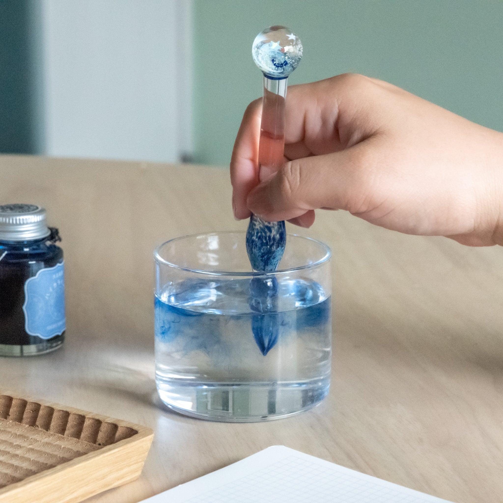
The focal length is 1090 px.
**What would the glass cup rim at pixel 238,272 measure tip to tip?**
around 71 mm

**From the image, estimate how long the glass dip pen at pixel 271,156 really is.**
around 129 mm

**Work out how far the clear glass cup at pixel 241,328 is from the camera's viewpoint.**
around 431 mm

